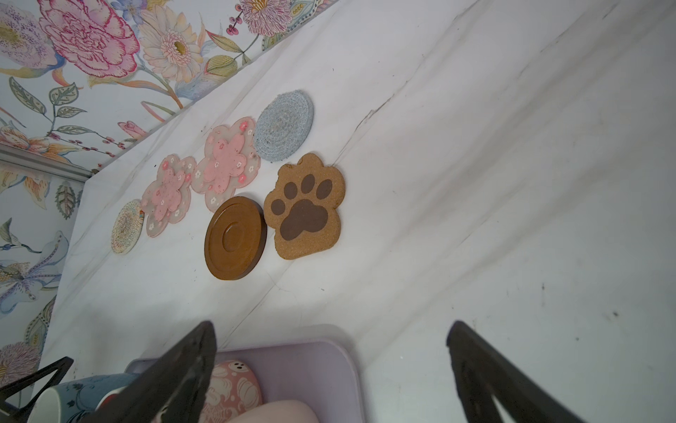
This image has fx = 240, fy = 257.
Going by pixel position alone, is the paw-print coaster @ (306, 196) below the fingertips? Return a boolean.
False.
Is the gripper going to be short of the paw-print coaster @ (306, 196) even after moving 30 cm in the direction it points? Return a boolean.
false
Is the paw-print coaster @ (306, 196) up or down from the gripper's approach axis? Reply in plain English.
Go down.
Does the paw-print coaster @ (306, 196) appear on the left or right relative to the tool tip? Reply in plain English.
Easy: left.
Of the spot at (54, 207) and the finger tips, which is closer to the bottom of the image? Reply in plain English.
The finger tips are closer to the bottom edge than the spot at (54, 207).
